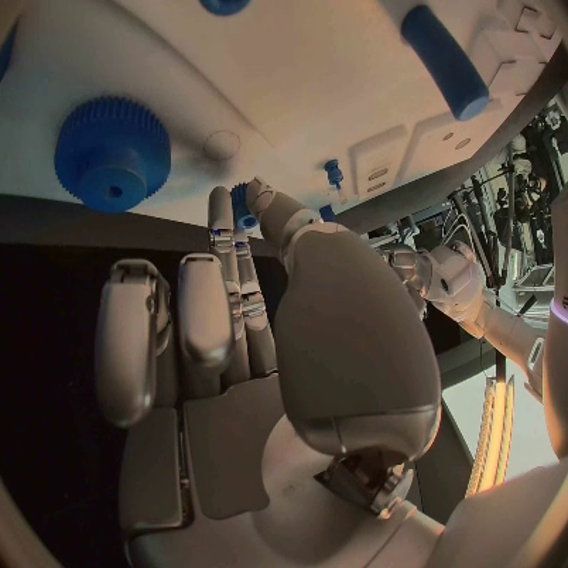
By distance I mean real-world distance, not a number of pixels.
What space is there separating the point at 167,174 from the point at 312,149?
0.339ft

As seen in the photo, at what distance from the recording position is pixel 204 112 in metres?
0.072

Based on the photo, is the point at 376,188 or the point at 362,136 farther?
the point at 376,188

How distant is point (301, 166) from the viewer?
14.8 centimetres

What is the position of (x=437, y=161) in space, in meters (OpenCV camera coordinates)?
(0.213, -0.130, 0.190)

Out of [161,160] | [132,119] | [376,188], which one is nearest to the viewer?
[132,119]

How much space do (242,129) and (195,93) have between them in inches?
1.36

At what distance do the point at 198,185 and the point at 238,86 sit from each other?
8.1cm

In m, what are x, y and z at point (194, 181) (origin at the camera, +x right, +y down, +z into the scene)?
(-0.065, -0.059, 0.120)

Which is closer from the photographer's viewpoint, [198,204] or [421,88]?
[421,88]

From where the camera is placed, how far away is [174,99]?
0.059m

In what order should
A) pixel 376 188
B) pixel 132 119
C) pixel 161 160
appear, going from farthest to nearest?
pixel 376 188 > pixel 161 160 > pixel 132 119

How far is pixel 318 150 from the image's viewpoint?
5.26 inches

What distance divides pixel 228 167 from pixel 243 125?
3.5 cm

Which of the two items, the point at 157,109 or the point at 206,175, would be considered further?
the point at 206,175

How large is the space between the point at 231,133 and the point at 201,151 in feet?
0.068

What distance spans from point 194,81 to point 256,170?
0.081 meters

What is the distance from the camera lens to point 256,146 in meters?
0.109

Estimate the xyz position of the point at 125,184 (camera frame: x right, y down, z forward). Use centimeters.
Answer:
(-7.3, -3.5, 6.4)

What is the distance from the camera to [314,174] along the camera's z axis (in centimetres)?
16.7

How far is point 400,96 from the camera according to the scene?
0.291ft

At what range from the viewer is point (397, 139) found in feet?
0.416

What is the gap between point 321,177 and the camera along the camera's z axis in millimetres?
176
